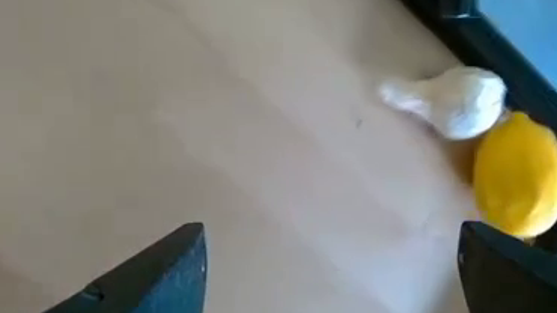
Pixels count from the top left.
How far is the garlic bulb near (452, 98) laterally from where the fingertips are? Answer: Right: 8 cm
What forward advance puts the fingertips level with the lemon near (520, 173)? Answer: Approx. 16 cm
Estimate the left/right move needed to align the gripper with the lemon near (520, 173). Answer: Right: 12 cm
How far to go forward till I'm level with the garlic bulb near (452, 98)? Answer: Approx. 17 cm
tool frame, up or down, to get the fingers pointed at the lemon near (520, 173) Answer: Down
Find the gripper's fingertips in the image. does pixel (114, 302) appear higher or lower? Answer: Lower
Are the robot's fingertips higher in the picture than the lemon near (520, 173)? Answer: No
